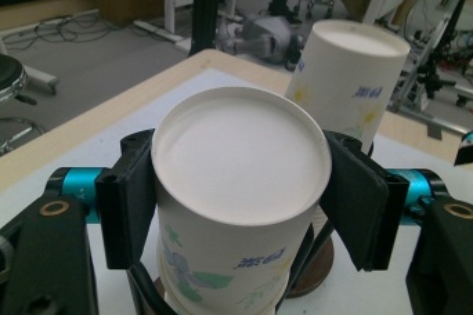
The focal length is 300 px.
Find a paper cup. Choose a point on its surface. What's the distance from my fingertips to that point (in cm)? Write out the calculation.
Where the fingertips would meet: pixel (236, 169), depth ≈ 11.4 cm
Paper cup: pixel (349, 67), depth ≈ 15.4 cm
Forward = object depth - fingertip depth = 15.4 - 11.4 = 4.0 cm
Right of the fingertips ≈ 6.2 cm
Down from the fingertips ≈ -5.0 cm
Distance = √(forward² + right² + down²) = √(4.0² + 6.2² + (-5.0)²) = 8.9 cm
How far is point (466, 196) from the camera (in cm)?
36.1
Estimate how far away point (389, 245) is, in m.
0.075
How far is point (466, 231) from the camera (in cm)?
6.1
